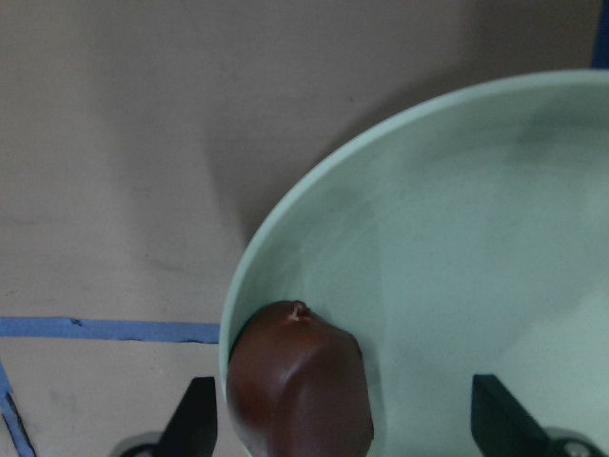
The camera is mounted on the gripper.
Distance, the surface at (558, 269) to the surface at (462, 341) (metres)? Return JSON.
Answer: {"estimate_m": 0.041}
Work out how far the surface at (401, 432) is from the surface at (491, 21). (in metres) Return JSON.
Answer: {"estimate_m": 0.156}
Which is closer: the surface at (462, 341), the surface at (258, 59)? Return JSON.
Answer: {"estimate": "surface at (258, 59)"}
Where along the depth axis is the surface at (558, 269), counting from the camera (metres)? Return JSON.
Answer: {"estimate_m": 0.147}
What's the straight distance from the surface at (258, 59) over to the surface at (425, 227) (metres)? Return JSON.
Answer: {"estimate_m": 0.076}
Tell me if the surface at (491, 21) is farther away than the surface at (401, 432). Return JSON.
Answer: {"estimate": false}
